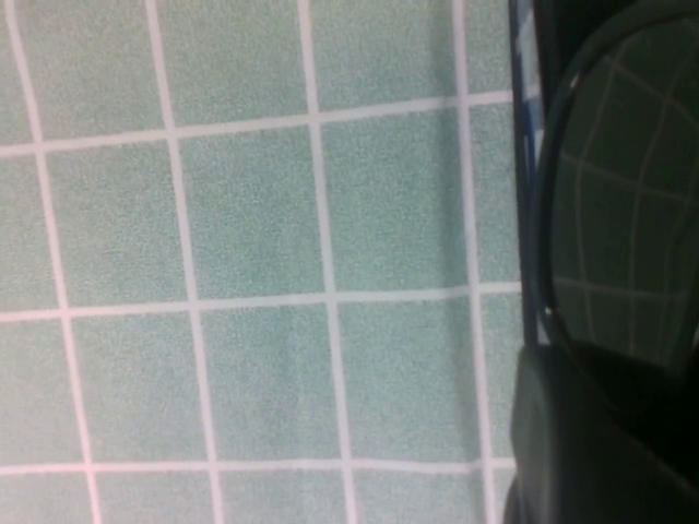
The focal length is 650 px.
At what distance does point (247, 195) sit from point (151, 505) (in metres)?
0.097

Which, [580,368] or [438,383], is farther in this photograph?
[438,383]

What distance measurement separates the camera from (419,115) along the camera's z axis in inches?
6.52

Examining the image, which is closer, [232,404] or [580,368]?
[580,368]

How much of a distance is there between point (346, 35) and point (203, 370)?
99 mm

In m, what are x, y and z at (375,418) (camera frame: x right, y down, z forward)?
(0.010, 0.041, 0.180)

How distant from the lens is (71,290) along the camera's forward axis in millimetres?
190

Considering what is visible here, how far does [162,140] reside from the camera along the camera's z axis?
0.178 meters

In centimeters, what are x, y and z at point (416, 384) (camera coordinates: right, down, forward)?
(2.1, 3.1, 17.6)

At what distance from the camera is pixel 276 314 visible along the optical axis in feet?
0.592

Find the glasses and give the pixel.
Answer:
(628, 209)

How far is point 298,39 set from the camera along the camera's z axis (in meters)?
0.168

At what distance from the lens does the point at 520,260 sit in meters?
0.167

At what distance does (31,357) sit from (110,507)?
51 mm

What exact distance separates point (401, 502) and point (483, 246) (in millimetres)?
74

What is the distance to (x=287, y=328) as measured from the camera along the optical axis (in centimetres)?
18.0

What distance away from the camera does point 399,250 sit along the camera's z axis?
172mm
